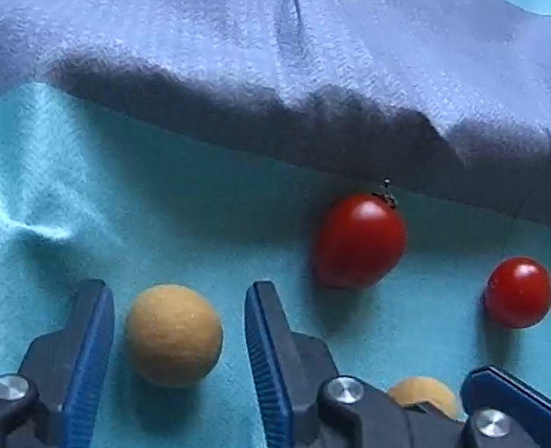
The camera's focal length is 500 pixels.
<question>please estimate depth for the spot at (131,215)
In cm, please. Roughly is fine.</question>
<answer>13</answer>
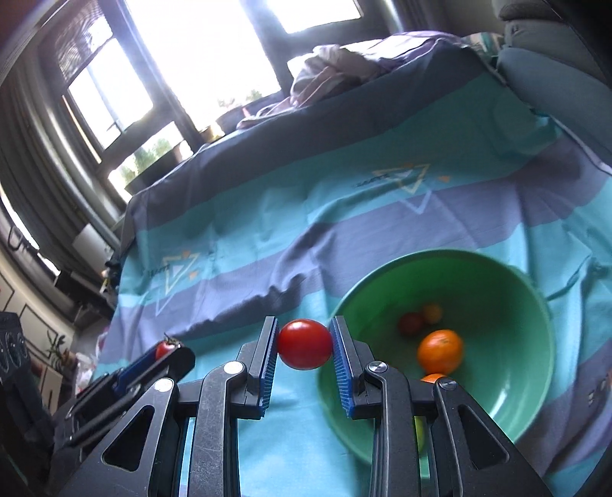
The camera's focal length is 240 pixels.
<question>please estimate depth for the spot at (487,181)
In cm, please. Roughly is fine.</question>
<answer>36</answer>
